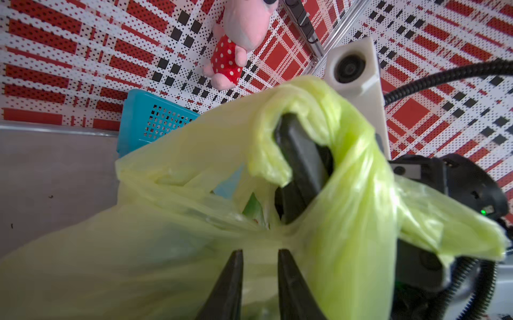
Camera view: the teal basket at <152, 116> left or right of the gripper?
left
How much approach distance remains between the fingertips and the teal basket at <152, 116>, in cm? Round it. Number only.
35
